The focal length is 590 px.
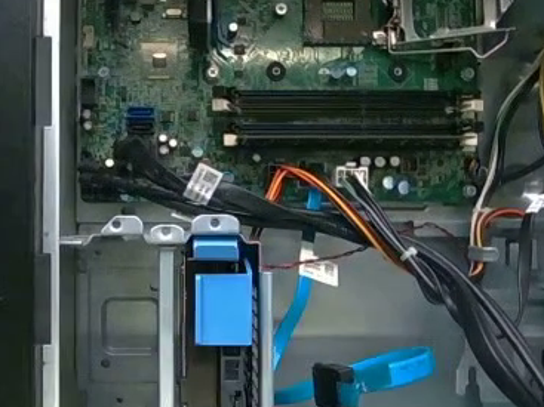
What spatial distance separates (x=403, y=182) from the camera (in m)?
0.36

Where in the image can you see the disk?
[221, 401]

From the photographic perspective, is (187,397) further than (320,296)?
No

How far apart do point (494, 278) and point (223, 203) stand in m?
0.16

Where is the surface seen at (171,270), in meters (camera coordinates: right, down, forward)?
(-0.037, 0.025, 0.215)

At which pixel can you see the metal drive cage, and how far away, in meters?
(117, 323), 0.359 meters

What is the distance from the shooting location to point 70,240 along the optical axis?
207 millimetres

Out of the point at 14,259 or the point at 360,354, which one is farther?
the point at 360,354

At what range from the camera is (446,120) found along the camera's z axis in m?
0.37

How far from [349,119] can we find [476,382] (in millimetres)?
164

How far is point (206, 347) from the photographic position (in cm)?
21.7

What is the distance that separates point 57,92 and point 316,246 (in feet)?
0.56

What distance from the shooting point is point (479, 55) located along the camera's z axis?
36.6 cm

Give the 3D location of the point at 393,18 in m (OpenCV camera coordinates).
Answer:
(0.072, -0.112, 0.369)

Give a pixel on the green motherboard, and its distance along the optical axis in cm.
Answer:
[317,27], 36.7 cm

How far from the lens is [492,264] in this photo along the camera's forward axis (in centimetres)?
35.0

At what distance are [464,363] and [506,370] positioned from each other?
0.06m

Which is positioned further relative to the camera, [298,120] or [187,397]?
[298,120]

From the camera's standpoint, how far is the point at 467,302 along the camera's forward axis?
0.29 metres

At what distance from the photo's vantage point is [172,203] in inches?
11.59

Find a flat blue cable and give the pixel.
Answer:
(377,373)
